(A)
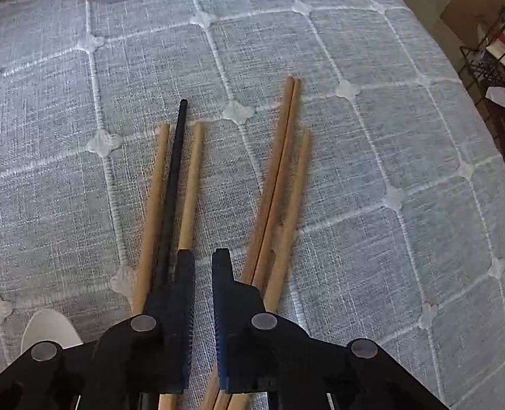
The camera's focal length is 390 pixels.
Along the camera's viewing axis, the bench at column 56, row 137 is 144 millimetres out.
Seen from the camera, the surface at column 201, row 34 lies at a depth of 175 millimetres.
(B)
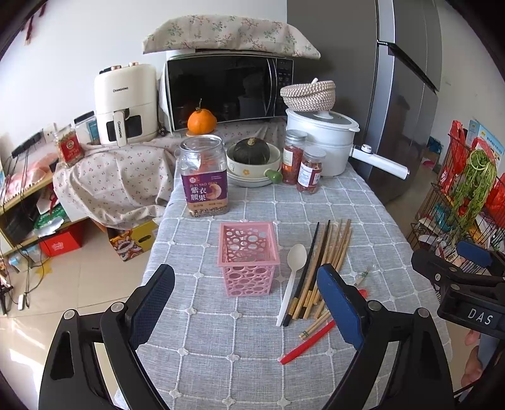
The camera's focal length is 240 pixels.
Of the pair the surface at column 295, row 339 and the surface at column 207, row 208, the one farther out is the surface at column 207, row 208.
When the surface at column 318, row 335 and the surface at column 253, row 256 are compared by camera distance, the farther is the surface at column 253, row 256.
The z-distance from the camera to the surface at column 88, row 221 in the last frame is 847 millimetres.
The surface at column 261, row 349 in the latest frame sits 228 millimetres from the camera.
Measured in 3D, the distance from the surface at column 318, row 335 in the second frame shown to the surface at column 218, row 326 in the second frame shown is 150 millimetres.
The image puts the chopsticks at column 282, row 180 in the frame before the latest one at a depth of 159 millimetres.
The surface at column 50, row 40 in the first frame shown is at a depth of 156 millimetres.
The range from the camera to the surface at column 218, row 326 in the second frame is 256 millimetres.
